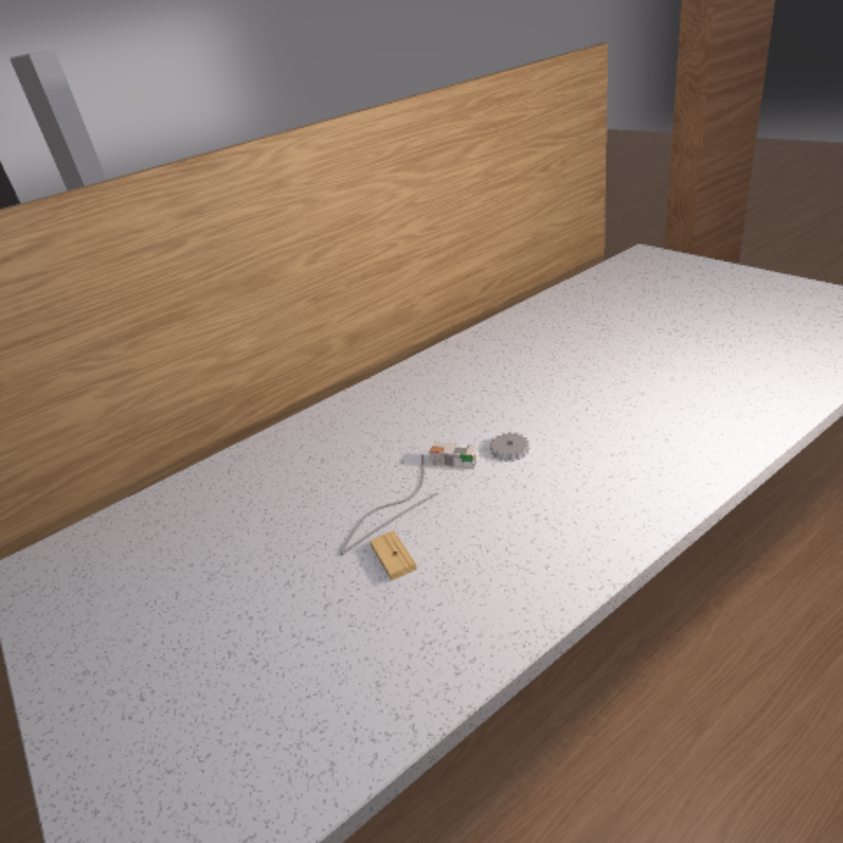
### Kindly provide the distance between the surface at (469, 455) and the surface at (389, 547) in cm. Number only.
18.6

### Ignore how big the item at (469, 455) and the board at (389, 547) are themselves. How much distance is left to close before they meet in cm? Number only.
14.7

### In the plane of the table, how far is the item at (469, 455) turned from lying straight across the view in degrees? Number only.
19

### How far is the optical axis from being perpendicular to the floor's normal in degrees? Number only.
34

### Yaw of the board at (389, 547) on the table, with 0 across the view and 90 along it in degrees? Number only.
65

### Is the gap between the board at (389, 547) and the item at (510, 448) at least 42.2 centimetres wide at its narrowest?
no

